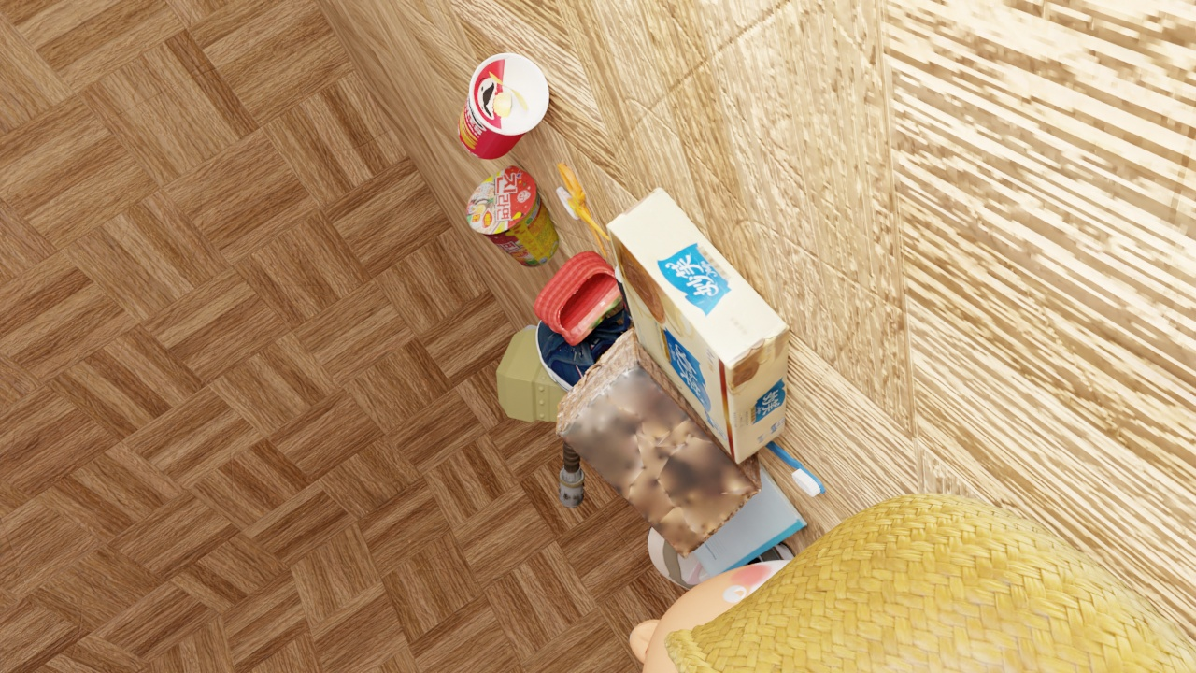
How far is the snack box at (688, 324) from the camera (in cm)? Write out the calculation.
Edges: (615, 217), (783, 426)
True span parallel to the image plane ≈ 21.7 cm
Span in the image = sqrt((783 - 615)^2 + (426 - 217)^2) = 268 px
Focal length ≈ 860 px
Distance from the camera = focal length * true span / span in the image = 860 * 21.7 / 268 = 69.6 cm
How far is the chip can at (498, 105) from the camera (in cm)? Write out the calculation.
Edges: (503, 52), (503, 156)
True span parallel to the image plane ≈ 10.2 cm
Span in the image = 156 - 52 = 104 px
Distance from the camera = focal length * true span / span in the image = 860 * 10.2 / 104 = 84.3 cm
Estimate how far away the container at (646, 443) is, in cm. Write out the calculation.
Edges: (586, 372), (729, 519)
True span parallel to the image plane ≈ 20.1 cm
Span in the image = sqrt((729 - 586)^2 + (519 - 372)^2) = 205 px
Distance from the camera = focal length * true span / span in the image = 860 * 20.1 / 205 = 84.3 cm
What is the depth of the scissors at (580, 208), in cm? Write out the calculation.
Edges: (557, 164), (609, 262)
True span parallel to the image plane ≈ 12.0 cm
Span in the image = sqrt((609 - 557)^2 + (262 - 164)^2) = 111 px
Distance from the camera = focal length * true span / span in the image = 860 * 12.0 / 111 = 93.0 cm
